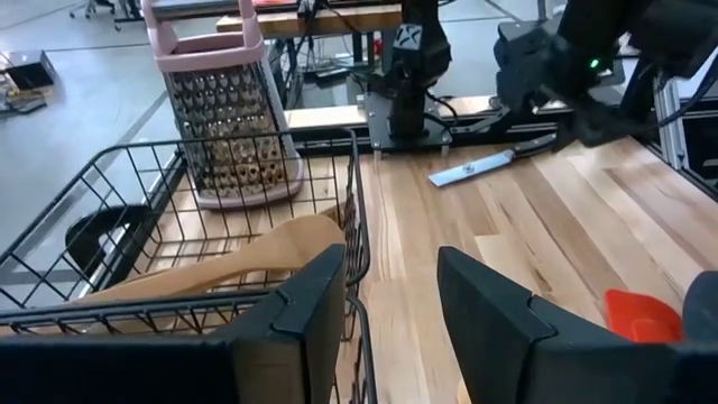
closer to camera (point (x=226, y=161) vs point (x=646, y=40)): point (x=646, y=40)
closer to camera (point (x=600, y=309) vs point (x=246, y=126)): point (x=600, y=309)
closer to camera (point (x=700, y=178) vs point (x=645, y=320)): point (x=645, y=320)
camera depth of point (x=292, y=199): 544 millimetres
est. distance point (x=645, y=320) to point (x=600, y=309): 35 millimetres
